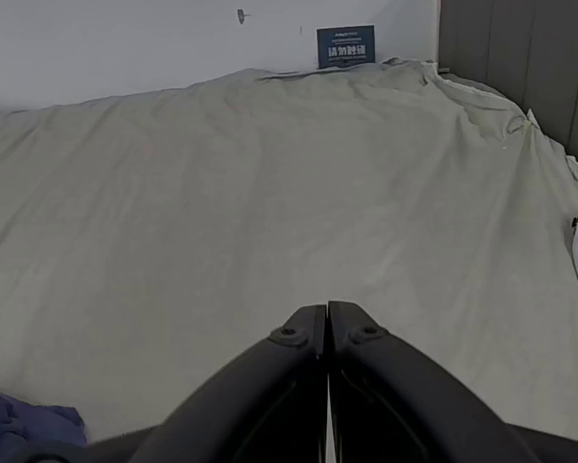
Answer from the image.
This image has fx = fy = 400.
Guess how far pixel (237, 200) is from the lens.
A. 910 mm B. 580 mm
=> B
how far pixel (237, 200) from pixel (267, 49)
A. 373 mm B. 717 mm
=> B
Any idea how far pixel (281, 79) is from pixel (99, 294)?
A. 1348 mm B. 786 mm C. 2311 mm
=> B
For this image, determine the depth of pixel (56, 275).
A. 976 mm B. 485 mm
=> B
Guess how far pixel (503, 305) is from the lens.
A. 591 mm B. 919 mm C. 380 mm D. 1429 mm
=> C
